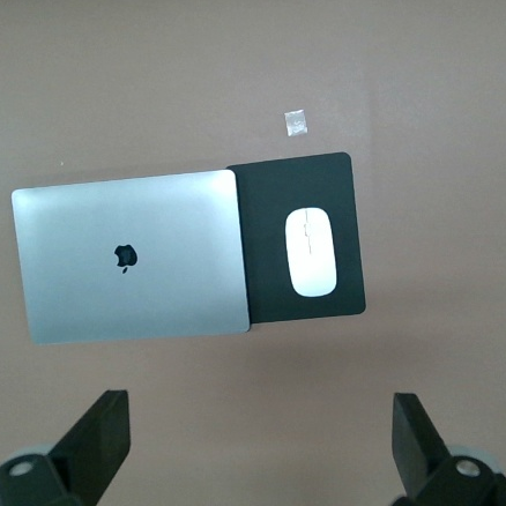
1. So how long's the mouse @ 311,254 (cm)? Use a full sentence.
Measured along its longest side, the mouse @ 311,254 is about 11.2 centimetres.
